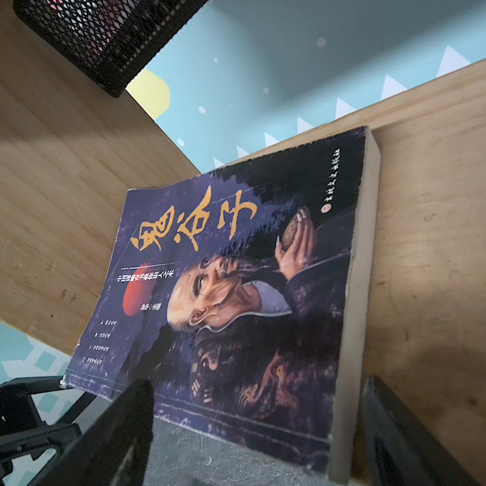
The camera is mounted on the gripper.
How deep is the book at pixel [232, 307] relative to the fingertips, in the gripper's pointing direction? Answer in mm. Leave out the unit.
49

How far across, left or right, is the book at pixel [232, 307] from the jaws? Answer in mm. Leave out the unit. Use signs: + is right.
-10

